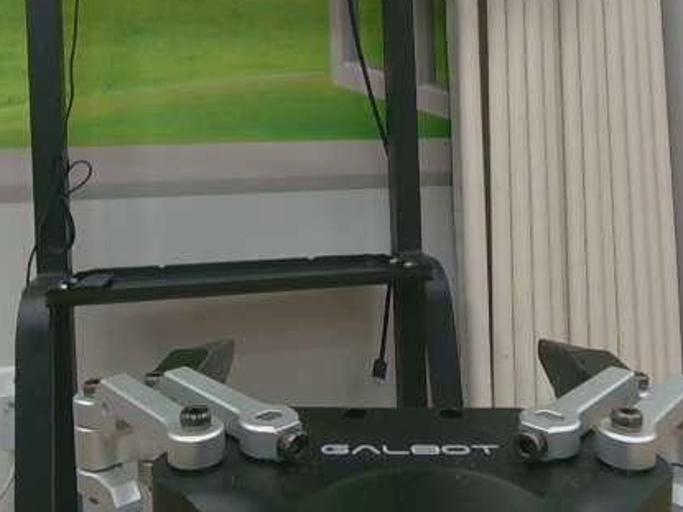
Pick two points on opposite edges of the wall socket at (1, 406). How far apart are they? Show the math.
Physical size ≈ 13.0 cm
Edges: (1, 367), (1, 450)
Apparent size = 450 - 367 = 83 px
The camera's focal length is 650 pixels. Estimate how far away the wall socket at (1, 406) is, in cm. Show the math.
Distance from the camera = focal length · physical size / apparent size = 650 · 13.0 / 83 = 101.8 cm
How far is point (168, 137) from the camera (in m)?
1.063
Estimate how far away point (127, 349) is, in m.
1.060
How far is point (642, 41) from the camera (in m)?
1.070
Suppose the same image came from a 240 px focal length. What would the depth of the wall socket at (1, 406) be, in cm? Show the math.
Distance from the camera = focal length · physical size / apparent size = 240 · 13.0 / 83 = 37.6 cm
